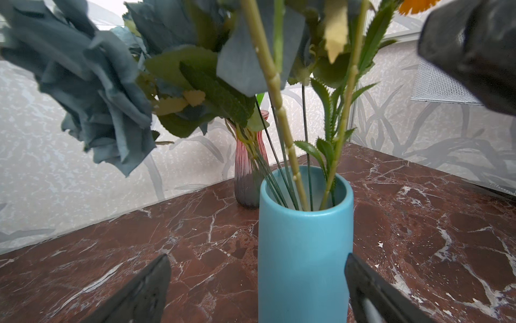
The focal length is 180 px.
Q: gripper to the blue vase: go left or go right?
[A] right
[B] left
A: A
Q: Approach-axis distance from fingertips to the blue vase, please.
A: 19 mm.
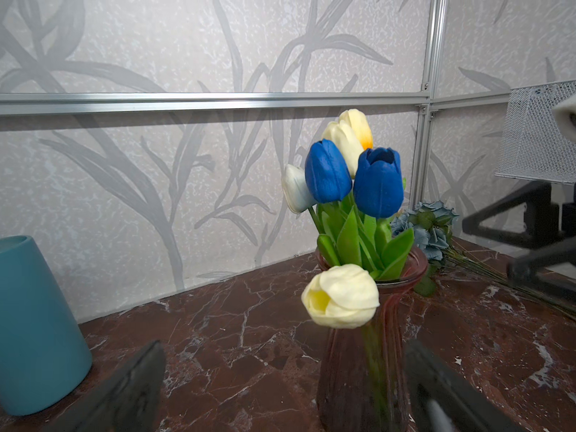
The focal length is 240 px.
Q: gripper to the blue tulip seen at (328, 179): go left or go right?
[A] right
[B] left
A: A
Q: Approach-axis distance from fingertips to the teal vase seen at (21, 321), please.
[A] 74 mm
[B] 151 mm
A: B
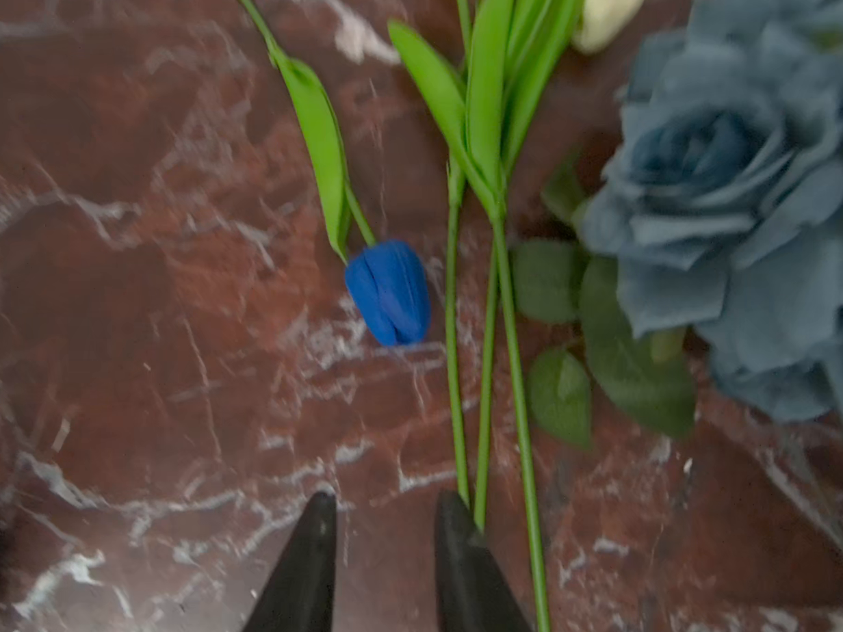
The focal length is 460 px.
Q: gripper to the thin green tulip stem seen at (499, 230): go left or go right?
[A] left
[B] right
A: B
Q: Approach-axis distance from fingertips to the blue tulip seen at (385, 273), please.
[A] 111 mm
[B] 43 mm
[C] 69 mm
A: A
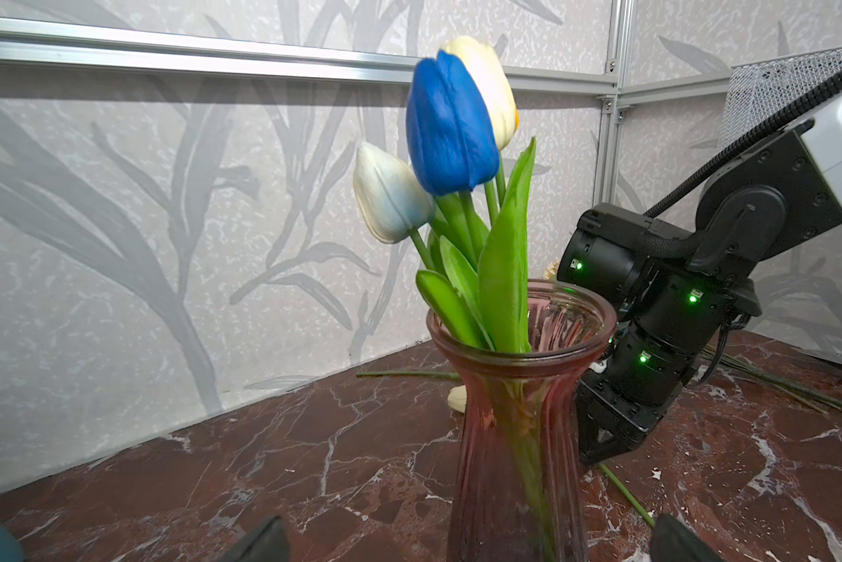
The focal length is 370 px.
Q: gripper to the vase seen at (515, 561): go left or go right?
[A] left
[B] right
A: B
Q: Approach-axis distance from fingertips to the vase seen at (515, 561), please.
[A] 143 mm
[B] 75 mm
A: B
